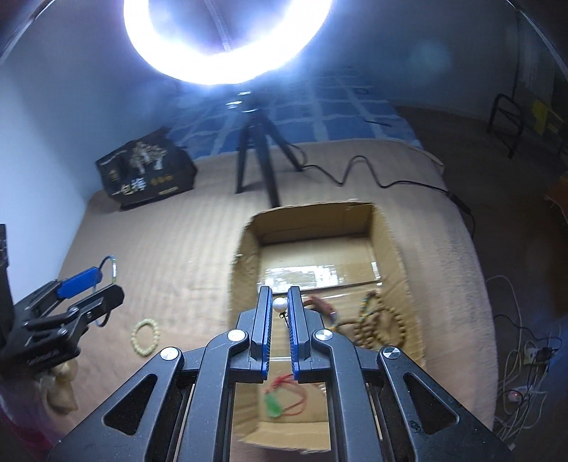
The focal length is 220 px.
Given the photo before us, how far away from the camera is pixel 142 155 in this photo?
368 millimetres

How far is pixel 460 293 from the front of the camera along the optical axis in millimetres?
215

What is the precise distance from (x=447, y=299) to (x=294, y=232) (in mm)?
233

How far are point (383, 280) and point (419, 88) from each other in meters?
1.64

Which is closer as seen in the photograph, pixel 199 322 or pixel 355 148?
pixel 199 322

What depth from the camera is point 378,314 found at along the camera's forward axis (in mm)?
224

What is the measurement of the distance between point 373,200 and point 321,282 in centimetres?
17.1

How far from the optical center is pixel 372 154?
40.1 cm

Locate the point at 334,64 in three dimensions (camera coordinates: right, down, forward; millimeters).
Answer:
(342, -1070, 1022)

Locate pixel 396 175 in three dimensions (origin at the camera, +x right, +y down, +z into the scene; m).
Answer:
(0.219, -0.114, 0.357)

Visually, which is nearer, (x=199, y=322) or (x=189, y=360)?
(x=189, y=360)

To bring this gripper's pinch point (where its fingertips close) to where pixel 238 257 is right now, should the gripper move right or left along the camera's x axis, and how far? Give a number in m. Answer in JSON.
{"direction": "left", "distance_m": 0.048}

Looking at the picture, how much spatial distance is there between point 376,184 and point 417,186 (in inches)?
3.30

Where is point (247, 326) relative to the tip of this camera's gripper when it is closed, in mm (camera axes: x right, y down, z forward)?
(-15, 2, -42)

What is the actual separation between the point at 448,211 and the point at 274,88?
848 mm

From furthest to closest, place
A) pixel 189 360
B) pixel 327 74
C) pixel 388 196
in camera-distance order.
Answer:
pixel 327 74 > pixel 388 196 > pixel 189 360

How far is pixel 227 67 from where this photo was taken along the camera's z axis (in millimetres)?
198

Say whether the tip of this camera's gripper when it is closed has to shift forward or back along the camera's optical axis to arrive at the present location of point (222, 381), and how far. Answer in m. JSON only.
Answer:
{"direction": "back", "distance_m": 0.075}

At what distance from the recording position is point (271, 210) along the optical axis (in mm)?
269

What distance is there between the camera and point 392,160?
0.38m

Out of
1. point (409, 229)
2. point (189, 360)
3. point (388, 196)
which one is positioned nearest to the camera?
point (189, 360)

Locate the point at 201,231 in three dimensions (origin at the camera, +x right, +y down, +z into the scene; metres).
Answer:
(-0.137, -0.008, 0.365)

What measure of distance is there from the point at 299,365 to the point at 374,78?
5.424ft

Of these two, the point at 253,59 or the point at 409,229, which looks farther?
the point at 409,229

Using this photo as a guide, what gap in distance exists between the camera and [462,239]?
10.26 inches

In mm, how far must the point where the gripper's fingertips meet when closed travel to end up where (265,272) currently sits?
159

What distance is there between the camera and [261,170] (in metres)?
0.30
